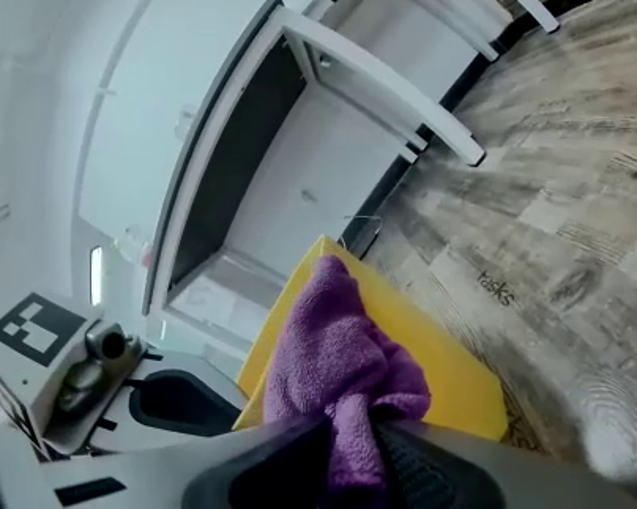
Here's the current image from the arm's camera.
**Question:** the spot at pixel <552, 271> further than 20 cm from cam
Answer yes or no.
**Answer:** yes

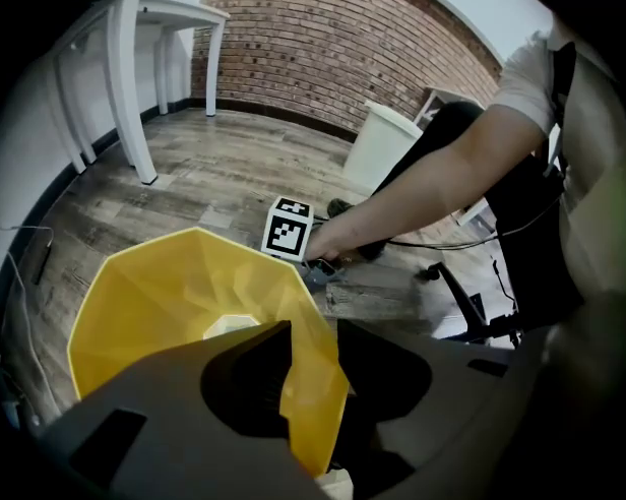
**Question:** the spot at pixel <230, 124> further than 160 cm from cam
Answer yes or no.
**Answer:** no

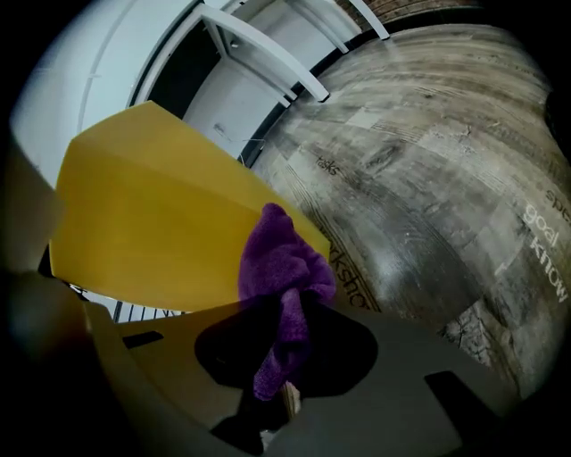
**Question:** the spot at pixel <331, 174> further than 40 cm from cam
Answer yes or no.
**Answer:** no

